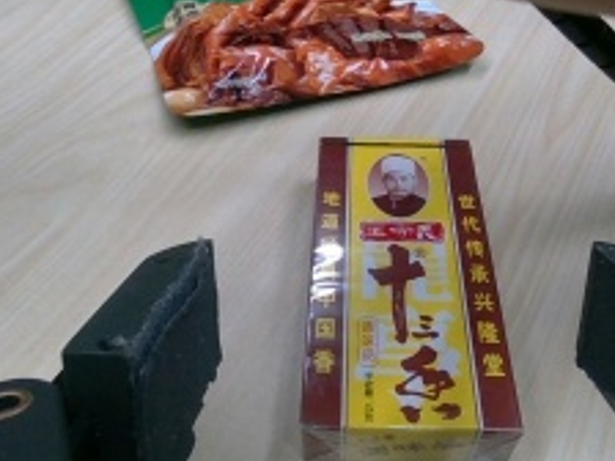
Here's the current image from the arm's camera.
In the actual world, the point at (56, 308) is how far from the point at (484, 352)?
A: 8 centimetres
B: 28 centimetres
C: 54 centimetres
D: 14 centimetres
D
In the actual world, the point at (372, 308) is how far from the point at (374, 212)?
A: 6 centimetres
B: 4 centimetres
B
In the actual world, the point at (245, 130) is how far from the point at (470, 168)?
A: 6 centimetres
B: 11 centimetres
B
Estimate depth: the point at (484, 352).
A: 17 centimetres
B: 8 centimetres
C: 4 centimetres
A
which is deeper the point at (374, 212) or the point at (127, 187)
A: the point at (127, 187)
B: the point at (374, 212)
A
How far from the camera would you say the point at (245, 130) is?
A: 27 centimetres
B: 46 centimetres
A
